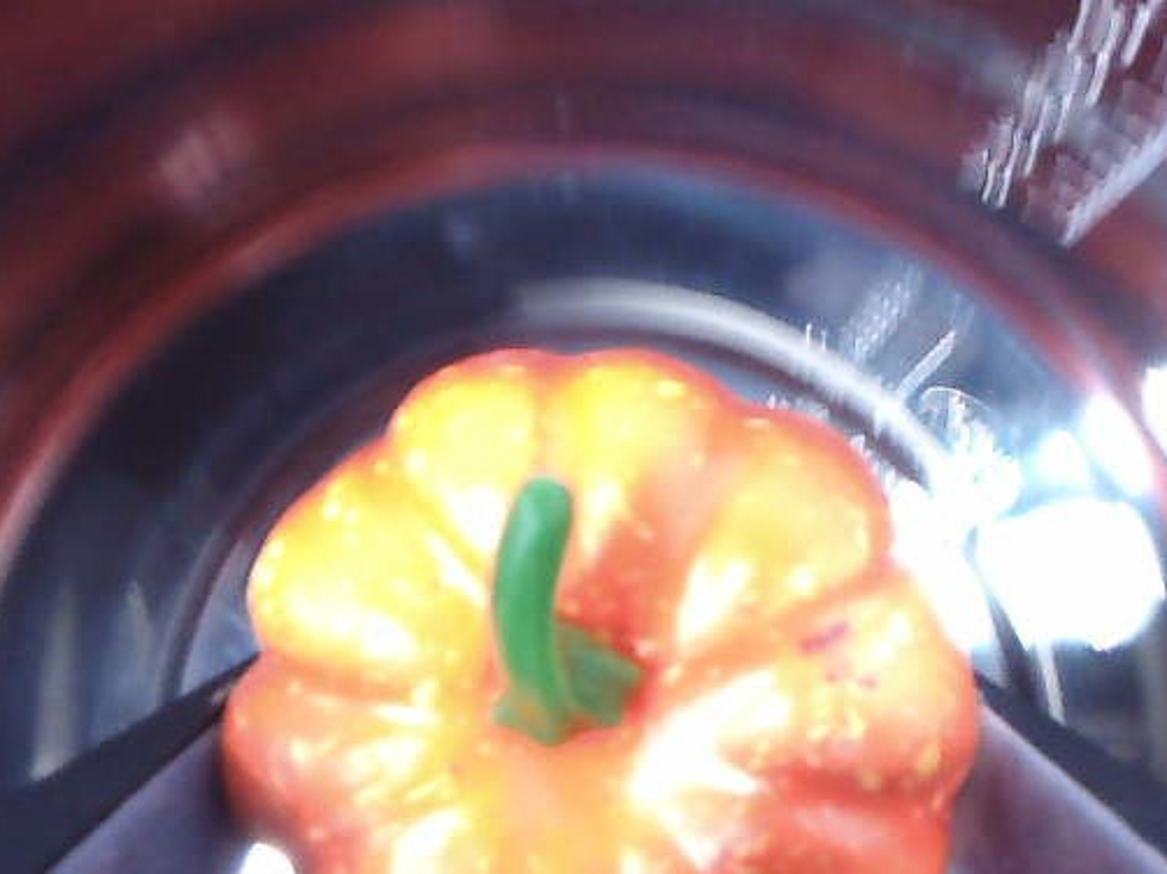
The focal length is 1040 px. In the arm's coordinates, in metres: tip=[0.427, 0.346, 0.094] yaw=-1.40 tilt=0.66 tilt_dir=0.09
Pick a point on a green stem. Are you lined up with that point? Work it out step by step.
Green stem: pixel (540, 626)
Going straight down, the gripper lands at: (601, 682)
Offset right in the picture: about -0.009 m
Offset up in the picture: about 0.001 m
Picture right, in the arm's axes = (cos(yaw), sin(yaw)) = (cos(-1.40), sin(-1.40)) = (0.170, -0.985)
Picture up, in the arm's axes = (-sin(yaw), cos(yaw)) = (0.985, 0.170)
Move = offset right * picture right + offset up * picture up = -0.009 * (0.170, -0.985) + 0.001 * (0.985, 0.170) = (-0.001, 0.009) m
Goal = tip + move = (0.427, 0.346) + (-0.001, 0.009) = (0.426, 0.355) m
Distance to move = sqrt((-0.001)^2 + 0.009^2) = 0.009 m
Lined up (within 0.02 m)? 0.009 < 0.02, so yes
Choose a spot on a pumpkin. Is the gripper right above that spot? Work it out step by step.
Pumpkin: pixel (596, 798)
Going straight down, the gripper lands at: (601, 682)
Offset right in the picture: about -0.003 m
Offset up in the picture: about -0.014 m
Picture right, in the arm's axes = (cos(yaw), sin(yaw)) = (cos(-1.40), sin(-1.40)) = (0.170, -0.985)
Picture up, in the arm's axes = (-sin(yaw), cos(yaw)) = (0.985, 0.170)
Move = offset right * picture right + offset up * picture up = -0.003 * (0.170, -0.985) + (-0.014) * (0.985, 0.170) = (-0.014, 0.001) m
Goal = tip + move = (0.427, 0.346) + (-0.014, 0.001) = (0.413, 0.347) m
Distance to move = sqrt((-0.014)^2 + 0.001^2) = 0.014 m
Lined up (within 0.02 m)? 0.014 < 0.02, so yes
